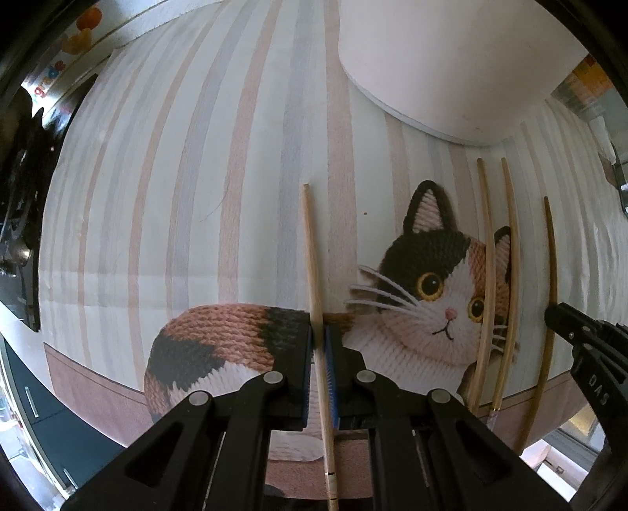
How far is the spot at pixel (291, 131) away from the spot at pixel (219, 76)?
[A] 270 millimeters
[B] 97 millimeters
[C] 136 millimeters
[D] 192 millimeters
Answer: B
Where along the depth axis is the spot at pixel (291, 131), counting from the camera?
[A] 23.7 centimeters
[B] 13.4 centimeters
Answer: B
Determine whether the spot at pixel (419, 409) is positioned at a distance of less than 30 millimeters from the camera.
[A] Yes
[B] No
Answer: B
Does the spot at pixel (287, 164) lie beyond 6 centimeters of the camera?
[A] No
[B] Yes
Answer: B
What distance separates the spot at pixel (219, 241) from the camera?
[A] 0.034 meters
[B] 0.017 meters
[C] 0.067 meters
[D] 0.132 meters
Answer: D
